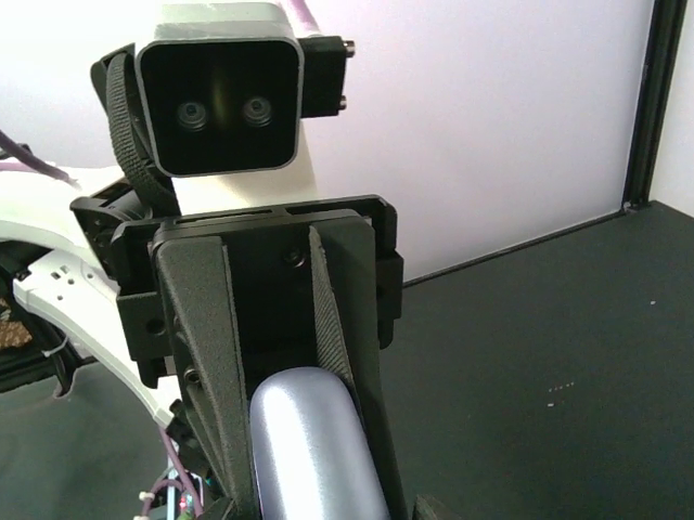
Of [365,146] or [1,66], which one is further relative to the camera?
[365,146]

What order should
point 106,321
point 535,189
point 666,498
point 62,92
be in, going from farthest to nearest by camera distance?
point 535,189
point 62,92
point 666,498
point 106,321

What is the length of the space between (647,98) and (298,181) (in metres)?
0.81

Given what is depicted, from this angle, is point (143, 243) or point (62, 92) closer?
point (143, 243)

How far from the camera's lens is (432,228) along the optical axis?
78.4 centimetres

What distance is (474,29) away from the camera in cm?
64.9

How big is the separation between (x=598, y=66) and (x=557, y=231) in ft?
0.90

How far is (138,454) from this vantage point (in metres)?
0.56

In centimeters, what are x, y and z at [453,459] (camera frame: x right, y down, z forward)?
(11.0, 20.8, 49.5)

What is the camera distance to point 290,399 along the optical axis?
113mm

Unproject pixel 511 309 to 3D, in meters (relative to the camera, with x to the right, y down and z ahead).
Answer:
(0.227, 0.069, 0.669)

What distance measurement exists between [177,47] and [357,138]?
57.8cm

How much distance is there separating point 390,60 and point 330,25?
96mm

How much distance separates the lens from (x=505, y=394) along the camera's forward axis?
55.2cm

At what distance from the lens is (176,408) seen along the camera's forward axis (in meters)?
0.39

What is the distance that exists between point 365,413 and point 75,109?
595 millimetres

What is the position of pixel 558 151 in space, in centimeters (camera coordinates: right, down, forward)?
(34.3, -17.7, 78.5)

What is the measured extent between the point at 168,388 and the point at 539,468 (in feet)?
1.20

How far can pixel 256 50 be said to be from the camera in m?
0.12

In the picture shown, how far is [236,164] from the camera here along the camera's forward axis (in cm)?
13.8

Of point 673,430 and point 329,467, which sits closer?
point 329,467

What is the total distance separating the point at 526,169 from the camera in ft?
2.57

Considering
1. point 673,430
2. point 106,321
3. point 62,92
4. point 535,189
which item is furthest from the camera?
point 535,189
